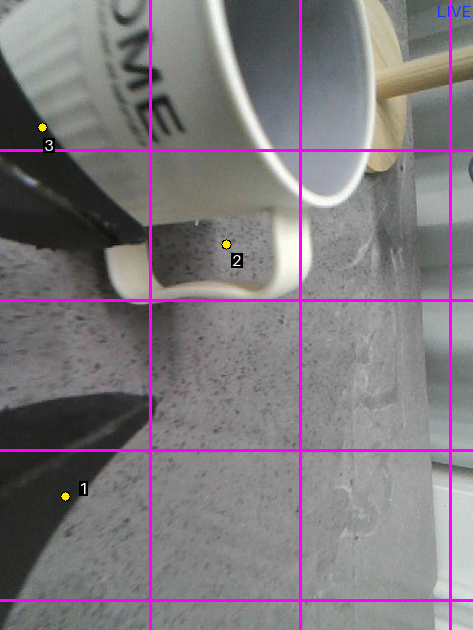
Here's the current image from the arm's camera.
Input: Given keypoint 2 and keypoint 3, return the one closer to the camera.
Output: keypoint 3
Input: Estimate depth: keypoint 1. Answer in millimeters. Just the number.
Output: 75
